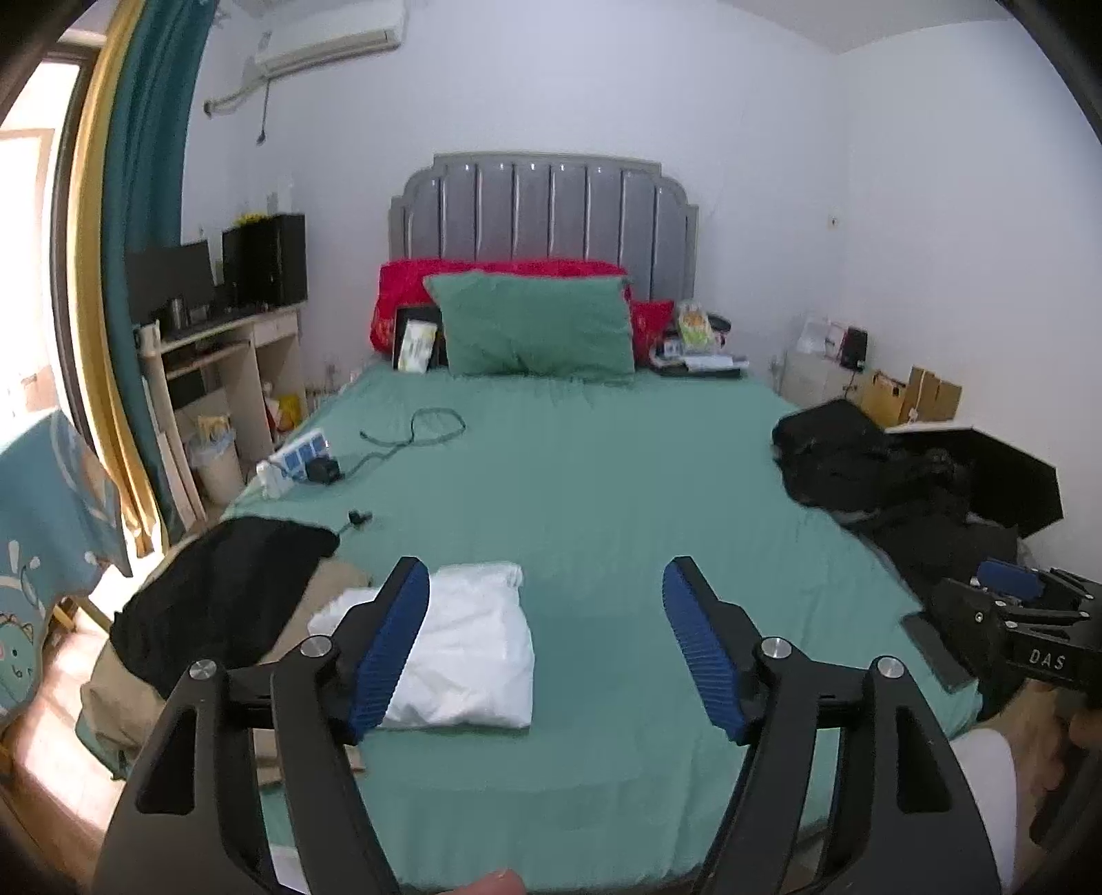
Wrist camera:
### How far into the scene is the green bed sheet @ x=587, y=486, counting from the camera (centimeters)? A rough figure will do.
76 centimeters, roughly.

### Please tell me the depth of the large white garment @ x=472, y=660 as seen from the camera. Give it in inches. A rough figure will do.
That's 14 inches.

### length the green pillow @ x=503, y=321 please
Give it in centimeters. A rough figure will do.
61 centimeters, roughly.

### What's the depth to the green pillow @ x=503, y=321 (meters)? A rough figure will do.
It's about 1.29 meters away.

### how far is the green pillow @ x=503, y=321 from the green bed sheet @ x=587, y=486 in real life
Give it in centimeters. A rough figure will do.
Roughly 74 centimeters.

